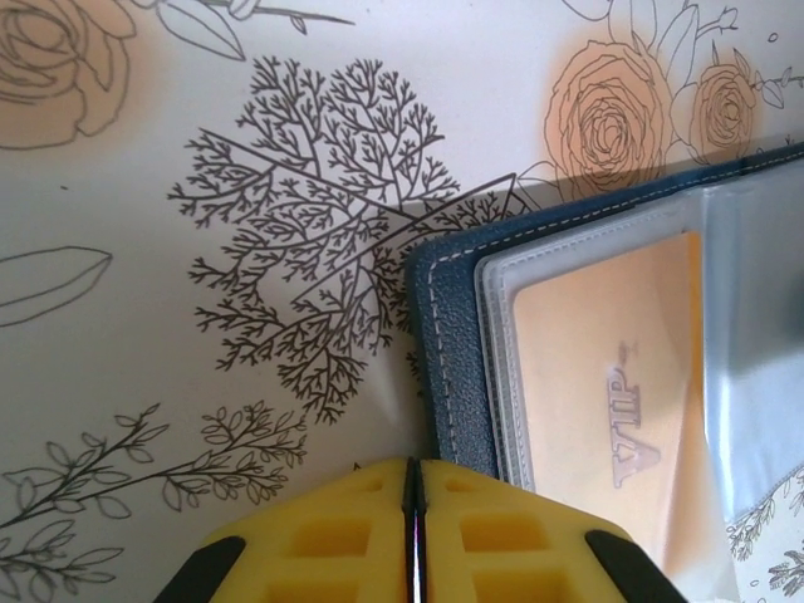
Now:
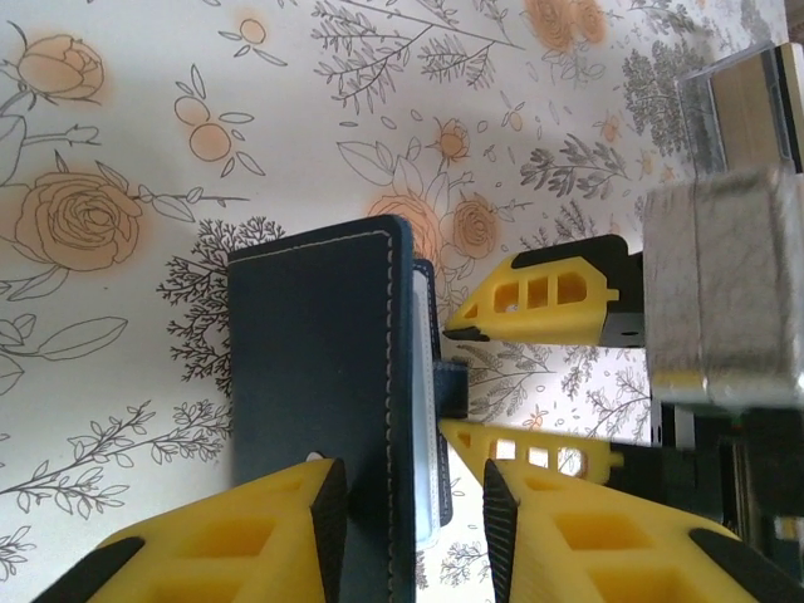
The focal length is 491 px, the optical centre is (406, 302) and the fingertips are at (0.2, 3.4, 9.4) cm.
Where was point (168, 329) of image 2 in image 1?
[192, 274]
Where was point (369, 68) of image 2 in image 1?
out of view
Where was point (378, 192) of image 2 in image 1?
[583, 33]
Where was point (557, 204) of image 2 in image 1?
out of view
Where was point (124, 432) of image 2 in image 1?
[112, 460]
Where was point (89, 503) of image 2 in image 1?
[52, 579]
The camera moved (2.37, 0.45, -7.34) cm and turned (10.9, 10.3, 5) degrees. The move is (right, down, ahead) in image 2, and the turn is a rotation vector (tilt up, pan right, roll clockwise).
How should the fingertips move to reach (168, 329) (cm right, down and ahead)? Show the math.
Same point in image 1: (192, 274)
Lens distortion: small
With the camera's turn undone = (192, 274) rotated by (-10.9, -10.3, -5) degrees = (76, 395)
Disparity in x = 76 - 168 = -92 px
Pixels from centre = 76 - 406 = -330 px
Depth = (focal length * move right - pixels from centre * move ahead) / disparity = (491 * 2.37 - (-330) * (-7.34)) / (-92) = (1163.67 - 2422.2) / (-92) = -1258.53 / (-92) = 13.7 cm
Right of the camera = (x - centre x) * depth / focal length = (168 - 406) * 13.7 / 491 = -6.6 cm
Down from the camera = (y - centre y) * depth / focal length = (329 - 302) * 13.7 / 491 = 0.8 cm
Offset = (right, down, depth) - fingertips = (-6.6, 0.8, 13.7) - (0.2, 3.4, 9.4) = (-6.8, -2.6, 4.3) cm
Between the fingers? no
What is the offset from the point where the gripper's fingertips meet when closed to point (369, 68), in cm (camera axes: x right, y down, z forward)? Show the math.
Same point in image 1: out of view, so can't triangulate
Estimated depth ≈ 18.8 cm
Right of the camera = (x - centre x) * depth / focal length = (369 - 406) * 18.8 / 491 = -1.4 cm
Down from the camera = (y - centre y) * depth / focal length = (68 - 302) * 18.8 / 491 = -9.0 cm
Offset = (right, down, depth) - fingertips = (-1.4, -9.0, 18.8) - (0.2, 3.4, 9.4) = (-1.6, -12.4, 9.4) cm
Between the fingers? no
